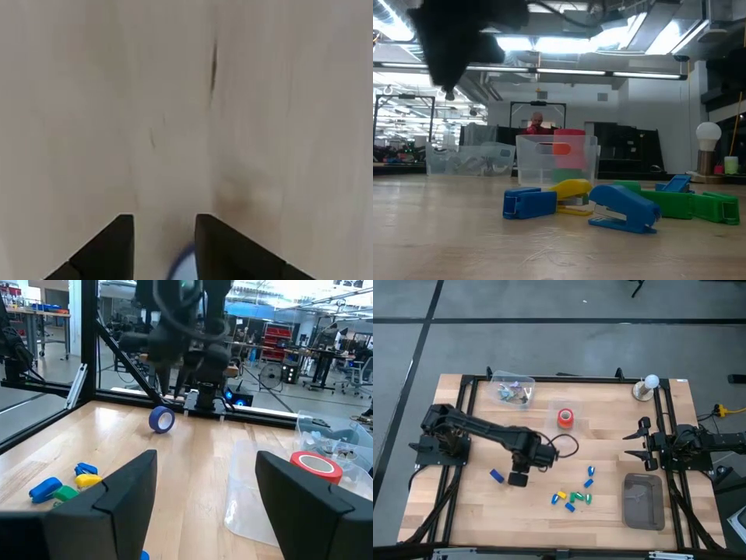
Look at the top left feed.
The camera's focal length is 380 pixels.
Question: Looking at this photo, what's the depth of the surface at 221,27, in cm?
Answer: about 21.2 cm

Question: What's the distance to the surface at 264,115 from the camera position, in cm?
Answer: about 23.4 cm

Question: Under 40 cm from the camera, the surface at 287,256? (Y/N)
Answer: Y

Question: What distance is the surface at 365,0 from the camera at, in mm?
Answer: about 220 mm

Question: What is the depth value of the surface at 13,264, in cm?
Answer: about 24.3 cm

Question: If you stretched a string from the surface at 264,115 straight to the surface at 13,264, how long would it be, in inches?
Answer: about 7.5 in

